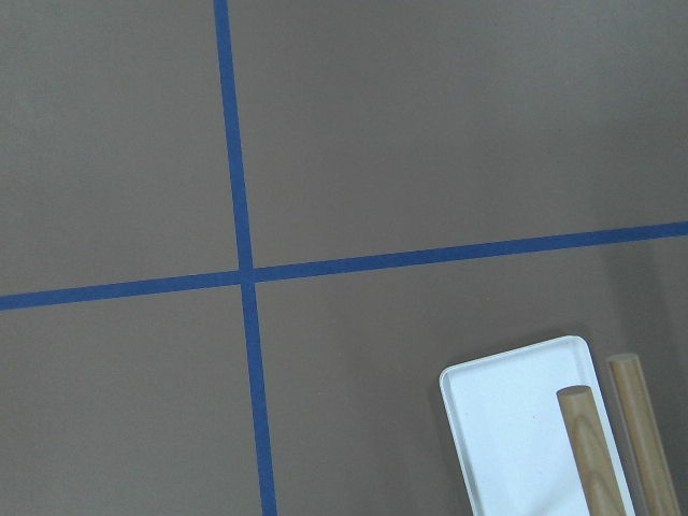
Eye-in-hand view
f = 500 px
Input: camera to the spot at (628, 228) distance pls
a) 71.2 cm b) 18.3 cm c) 36.1 cm d) 140.2 cm
Output: c)
Input: How far from the camera would you say the spot at (20, 310) is?
a) 34.5 cm b) 19.1 cm
Output: a)
Input: Estimate depth: the spot at (47, 380).
a) 34.1 cm b) 74.6 cm c) 163.2 cm
Output: a)
Input: Could you work out the distance between the spot at (20, 310) and the spot at (47, 380)?
a) 5.2 cm b) 7.7 cm
Output: a)
Input: Straight-line distance, the spot at (559, 211) to the spot at (209, 214)?
a) 10.2 cm b) 16.0 cm c) 25.2 cm d) 6.5 cm
Output: c)
Input: Taking depth into account, what's the distance between the spot at (438, 267) and the spot at (79, 220)?
a) 12.6 cm b) 36.5 cm c) 17.9 cm d) 25.6 cm
Output: d)
Input: Give me the range from the camera to the spot at (438, 267).
a) 67.3 cm b) 35.5 cm
Output: b)
